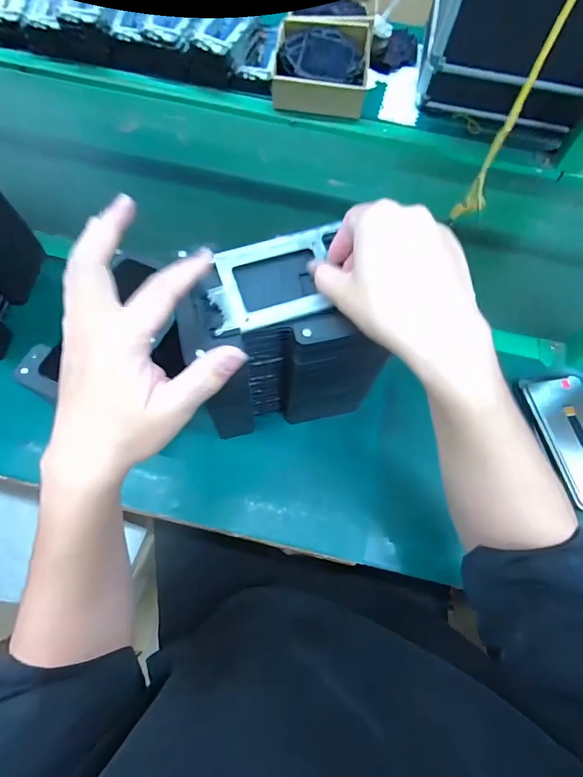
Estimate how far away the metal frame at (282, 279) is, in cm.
31.1
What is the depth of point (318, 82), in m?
0.69
